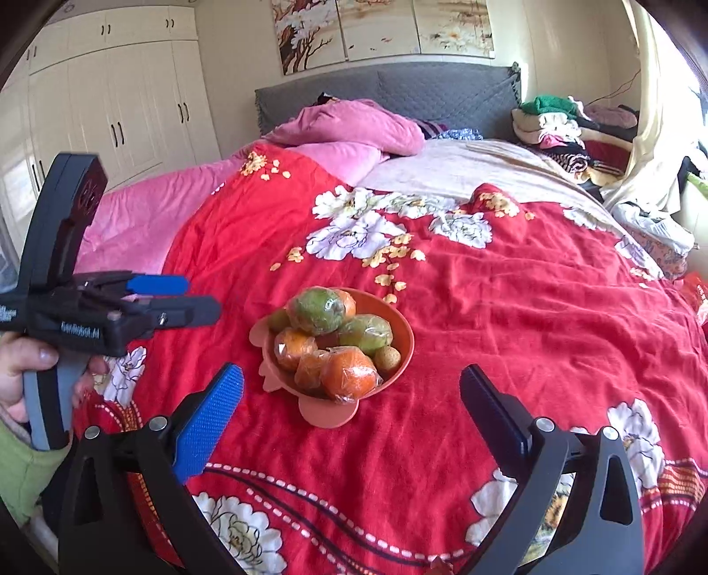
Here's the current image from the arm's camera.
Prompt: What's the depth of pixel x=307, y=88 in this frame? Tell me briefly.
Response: 1666 mm.

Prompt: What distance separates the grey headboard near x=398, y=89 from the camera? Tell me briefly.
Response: The grey headboard near x=398, y=89 sits about 1520 mm away.

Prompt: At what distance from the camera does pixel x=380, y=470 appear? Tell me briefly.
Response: That's 156 mm.

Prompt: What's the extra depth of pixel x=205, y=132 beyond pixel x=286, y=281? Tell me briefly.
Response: About 1798 mm further away.

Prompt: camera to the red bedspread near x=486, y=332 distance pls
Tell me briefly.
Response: It's about 234 mm away.

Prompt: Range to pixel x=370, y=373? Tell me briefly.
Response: Pixel x=370, y=373 sits about 188 mm away.

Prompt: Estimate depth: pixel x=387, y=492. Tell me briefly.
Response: Roughly 143 mm.

